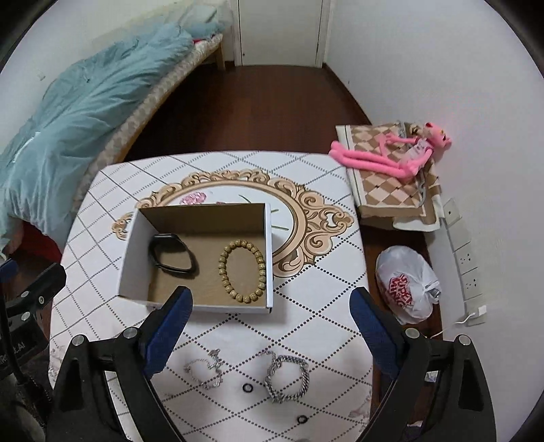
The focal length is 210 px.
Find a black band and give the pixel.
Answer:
(173, 258)

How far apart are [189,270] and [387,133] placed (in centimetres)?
88.7

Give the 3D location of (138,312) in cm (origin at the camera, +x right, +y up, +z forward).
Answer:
(-18.9, -11.7, 24.0)

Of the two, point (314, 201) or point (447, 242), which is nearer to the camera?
point (314, 201)

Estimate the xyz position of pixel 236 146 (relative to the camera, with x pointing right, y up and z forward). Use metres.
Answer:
(-0.183, 0.449, 1.041)

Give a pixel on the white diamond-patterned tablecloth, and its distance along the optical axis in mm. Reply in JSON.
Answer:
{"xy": [316, 316], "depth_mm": 248}

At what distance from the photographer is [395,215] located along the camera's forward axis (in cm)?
59.1

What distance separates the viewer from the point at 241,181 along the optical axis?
1.139 feet

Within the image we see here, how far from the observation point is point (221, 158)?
1.226 feet

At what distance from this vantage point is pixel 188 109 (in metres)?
1.255

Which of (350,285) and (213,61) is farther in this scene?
(213,61)

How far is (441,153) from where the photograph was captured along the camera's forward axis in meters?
0.546

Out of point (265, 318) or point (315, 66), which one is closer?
point (265, 318)

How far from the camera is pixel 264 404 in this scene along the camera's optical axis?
0.632 feet

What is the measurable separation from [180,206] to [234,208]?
0.068 m

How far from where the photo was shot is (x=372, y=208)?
61.0 centimetres

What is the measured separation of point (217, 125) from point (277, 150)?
0.441 metres

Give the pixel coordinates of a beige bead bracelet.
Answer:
(242, 272)

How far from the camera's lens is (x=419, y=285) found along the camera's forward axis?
0.515m

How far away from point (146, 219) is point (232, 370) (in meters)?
0.230
